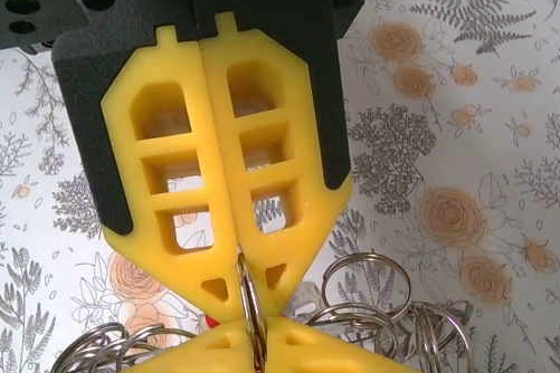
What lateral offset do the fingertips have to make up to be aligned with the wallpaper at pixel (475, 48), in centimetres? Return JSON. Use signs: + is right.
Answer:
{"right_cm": 17.3}
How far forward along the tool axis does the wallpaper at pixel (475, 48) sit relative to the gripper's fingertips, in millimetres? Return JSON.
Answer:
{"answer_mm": 274}
